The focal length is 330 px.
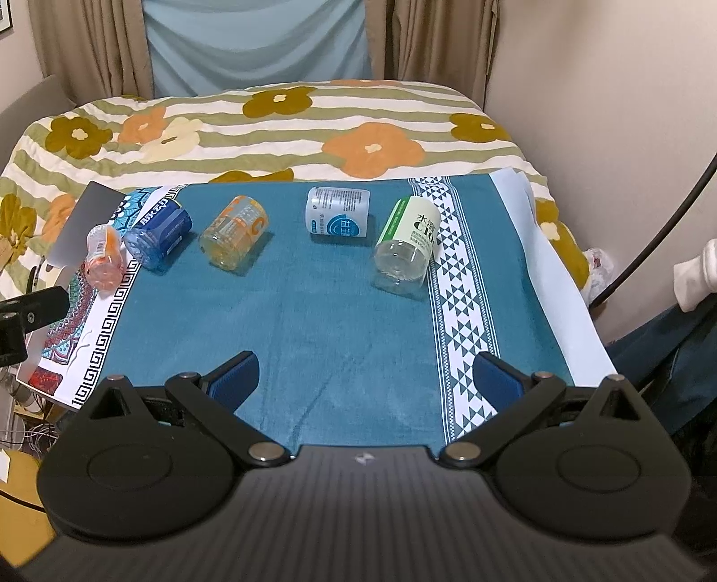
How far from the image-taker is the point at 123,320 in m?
0.341

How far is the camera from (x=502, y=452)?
57 mm

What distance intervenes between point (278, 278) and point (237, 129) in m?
0.814

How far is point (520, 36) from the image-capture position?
92.1 cm

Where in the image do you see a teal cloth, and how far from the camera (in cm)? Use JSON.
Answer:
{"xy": [314, 314], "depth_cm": 36.0}

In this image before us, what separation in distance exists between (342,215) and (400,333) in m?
0.152

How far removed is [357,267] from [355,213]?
6.4 cm

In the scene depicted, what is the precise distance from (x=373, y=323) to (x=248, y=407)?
157 mm

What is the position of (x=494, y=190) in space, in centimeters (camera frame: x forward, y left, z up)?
(50.3, -21.2, 13.7)

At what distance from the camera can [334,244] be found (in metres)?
0.423

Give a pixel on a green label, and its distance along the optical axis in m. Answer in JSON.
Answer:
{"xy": [406, 244], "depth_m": 0.344}

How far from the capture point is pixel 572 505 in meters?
0.036

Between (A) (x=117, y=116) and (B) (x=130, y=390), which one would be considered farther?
(A) (x=117, y=116)

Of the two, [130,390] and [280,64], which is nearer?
[130,390]

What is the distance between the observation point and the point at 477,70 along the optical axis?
1.239m

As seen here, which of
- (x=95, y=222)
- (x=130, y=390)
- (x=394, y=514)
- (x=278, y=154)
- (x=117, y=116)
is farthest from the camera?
(x=117, y=116)

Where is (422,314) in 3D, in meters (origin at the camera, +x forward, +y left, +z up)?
(0.361, -0.065, -0.044)

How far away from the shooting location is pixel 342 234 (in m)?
0.410

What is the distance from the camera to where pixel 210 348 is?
1.077 feet
